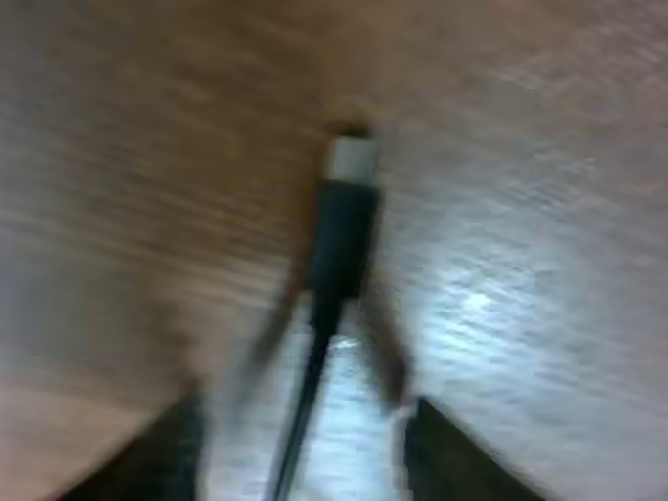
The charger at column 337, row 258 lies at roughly 8.1cm from the camera.
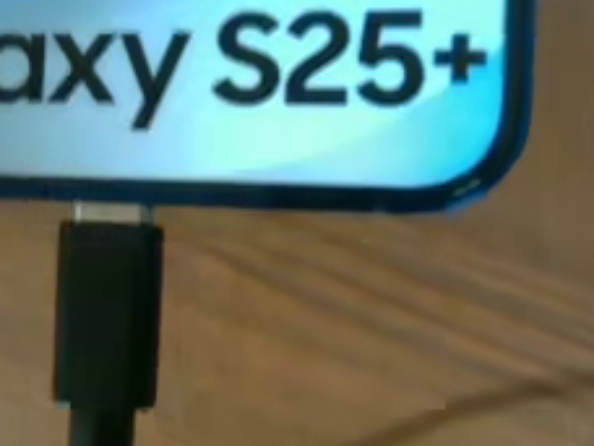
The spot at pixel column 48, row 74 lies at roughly 7.4cm from the camera.
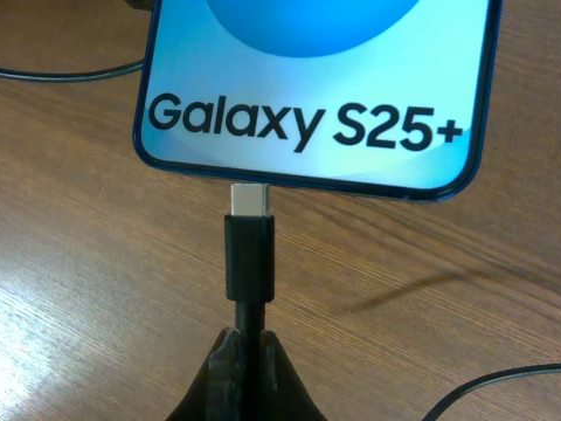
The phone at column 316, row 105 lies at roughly 8.4cm from the camera.
